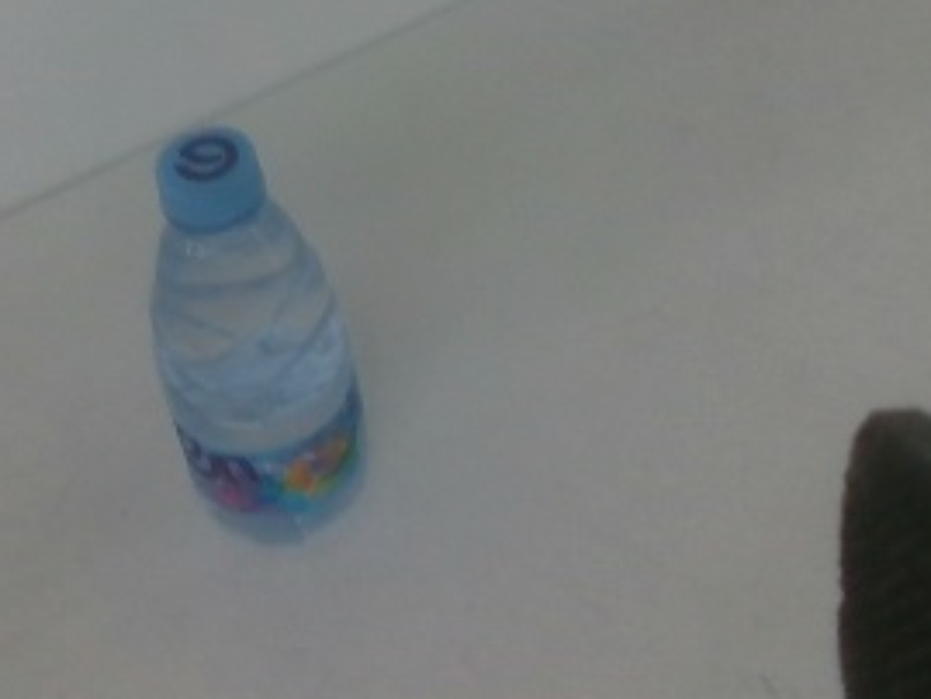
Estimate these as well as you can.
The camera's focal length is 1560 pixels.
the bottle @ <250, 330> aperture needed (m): 0.059
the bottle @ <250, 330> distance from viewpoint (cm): 47.8
